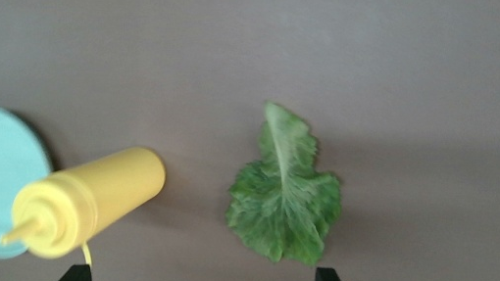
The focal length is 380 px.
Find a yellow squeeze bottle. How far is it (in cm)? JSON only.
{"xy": [63, 210], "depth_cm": 28.6}
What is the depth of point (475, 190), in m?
0.35
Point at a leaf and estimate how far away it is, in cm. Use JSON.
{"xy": [284, 206], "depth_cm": 39.1}
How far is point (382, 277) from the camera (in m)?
0.39
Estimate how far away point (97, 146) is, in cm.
46.1
